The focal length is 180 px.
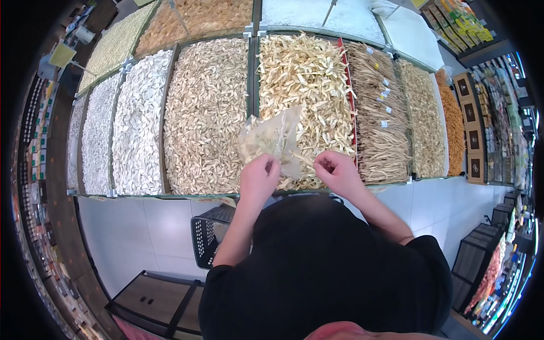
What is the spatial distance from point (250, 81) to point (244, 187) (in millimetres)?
532

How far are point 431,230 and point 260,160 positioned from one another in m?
2.756

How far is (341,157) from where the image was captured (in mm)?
350

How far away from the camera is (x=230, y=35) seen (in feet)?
2.032

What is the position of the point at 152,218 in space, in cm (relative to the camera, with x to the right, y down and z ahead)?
(-126.8, 41.1, 135.9)

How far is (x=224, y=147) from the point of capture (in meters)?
0.609

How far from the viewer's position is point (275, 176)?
0.387 m

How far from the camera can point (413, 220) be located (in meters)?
1.714

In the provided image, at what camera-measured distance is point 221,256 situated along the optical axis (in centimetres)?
39.4

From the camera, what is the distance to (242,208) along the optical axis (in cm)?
38.2

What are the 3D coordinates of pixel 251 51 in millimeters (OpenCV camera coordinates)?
(-136, -602, 670)

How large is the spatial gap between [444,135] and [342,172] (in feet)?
3.430

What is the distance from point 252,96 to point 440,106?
3.771 ft

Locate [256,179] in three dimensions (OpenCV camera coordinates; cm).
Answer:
(-5.0, 0.5, 36.9)

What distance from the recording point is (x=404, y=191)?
161.0 centimetres

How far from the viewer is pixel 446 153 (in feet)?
2.421

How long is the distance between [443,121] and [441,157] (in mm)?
240
